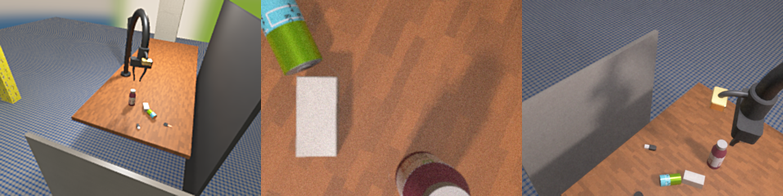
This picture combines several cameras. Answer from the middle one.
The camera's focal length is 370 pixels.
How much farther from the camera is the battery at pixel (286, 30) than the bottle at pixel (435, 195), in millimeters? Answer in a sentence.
Behind the bottle at pixel (435, 195), at a greater camera distance, sits the battery at pixel (286, 30), by 76 mm.
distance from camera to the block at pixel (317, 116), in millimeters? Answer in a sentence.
Measured from the camera, the block at pixel (317, 116) is 281 mm away.
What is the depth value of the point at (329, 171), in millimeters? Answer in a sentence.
From the look of it, the point at (329, 171) is 310 mm from the camera.
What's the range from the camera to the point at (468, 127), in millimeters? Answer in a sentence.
Measured from the camera, the point at (468, 127) is 318 mm away.
